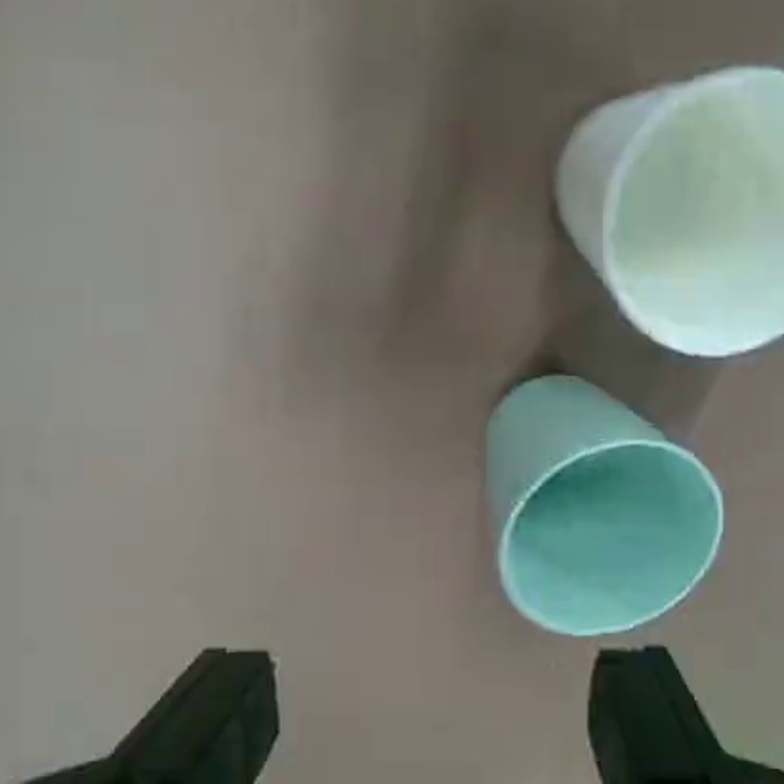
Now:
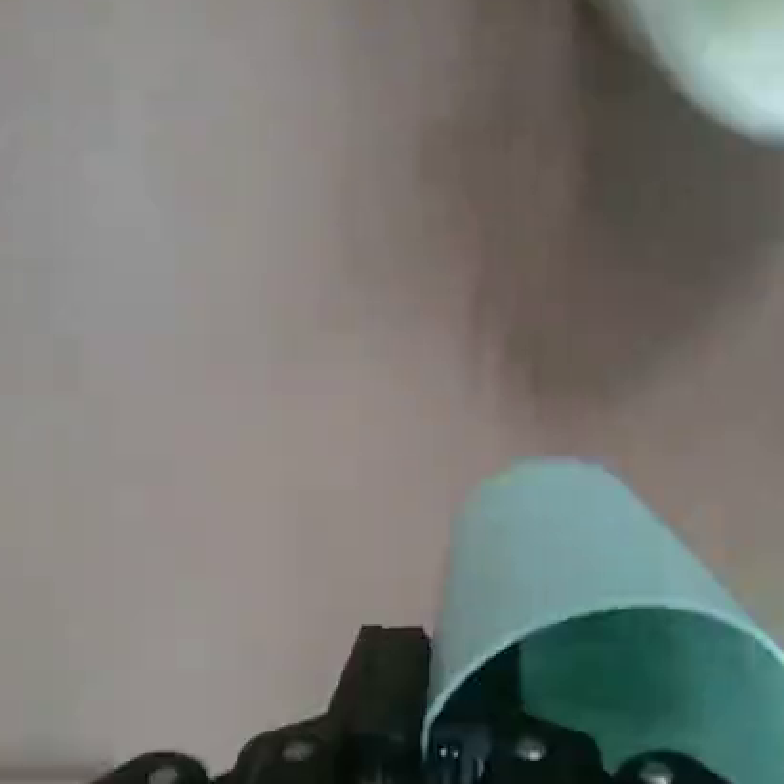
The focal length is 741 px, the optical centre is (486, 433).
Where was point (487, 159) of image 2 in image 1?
[482, 330]
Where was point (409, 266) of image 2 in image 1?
[414, 403]
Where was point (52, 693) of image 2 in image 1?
[41, 753]
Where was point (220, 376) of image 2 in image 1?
[250, 479]
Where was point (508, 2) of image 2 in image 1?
[508, 226]
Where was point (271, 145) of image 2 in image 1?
[322, 309]
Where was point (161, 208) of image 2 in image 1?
[228, 347]
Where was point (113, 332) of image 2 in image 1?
[170, 438]
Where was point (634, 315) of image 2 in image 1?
hidden
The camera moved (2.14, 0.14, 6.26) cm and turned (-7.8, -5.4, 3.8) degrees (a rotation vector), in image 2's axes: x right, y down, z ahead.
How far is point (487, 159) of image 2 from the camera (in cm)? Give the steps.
Match in image 1: (482, 330)
Lens distortion: small
With the camera's turn undone = (482, 330) rotated by (7.8, 5.4, -3.8) degrees = (542, 222)
Disparity in y = 222 - 159 = 63 px
Pixels from centre = 222 - 433 = -211 px
Depth = (focal length * move down - pixels from centre * move ahead) / disparity = (741 * 0.14 - (-211) * 6.26) / 63 = (103.74 - (-1320.86)) / 63 = 1424.6 / 63 = 22.6 cm
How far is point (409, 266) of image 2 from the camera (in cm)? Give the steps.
Match in image 1: (414, 403)
Lens distortion: small
With the camera's turn undone = (414, 403) rotated by (7.8, 5.4, -3.8) degrees = (478, 304)
Disparity in x = 478 - 409 = 69 px
Pixels from centre = 478 - 486 = -8 px
Depth = (focal length * move right - pixels from centre * move ahead) / disparity = (741 * 2.14 - (-8) * 6.26) / 69 = (1585.74 - (-50.08)) / 69 = 1635.82 / 69 = 23.7 cm
